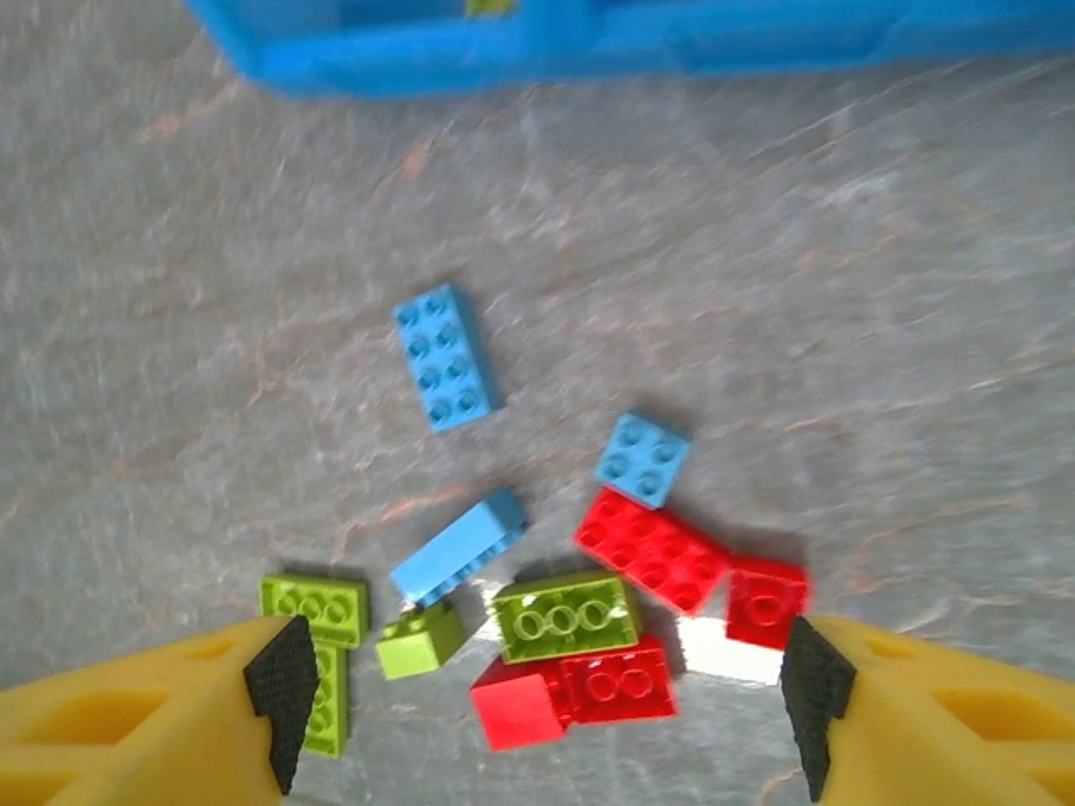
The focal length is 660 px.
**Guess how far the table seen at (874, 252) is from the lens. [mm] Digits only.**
267

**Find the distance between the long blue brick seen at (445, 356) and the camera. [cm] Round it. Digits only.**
31

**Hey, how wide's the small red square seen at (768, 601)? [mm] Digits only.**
29

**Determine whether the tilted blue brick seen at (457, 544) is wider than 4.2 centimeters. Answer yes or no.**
no

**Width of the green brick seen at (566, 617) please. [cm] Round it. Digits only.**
4

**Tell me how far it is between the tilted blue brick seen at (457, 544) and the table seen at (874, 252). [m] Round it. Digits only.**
0.22

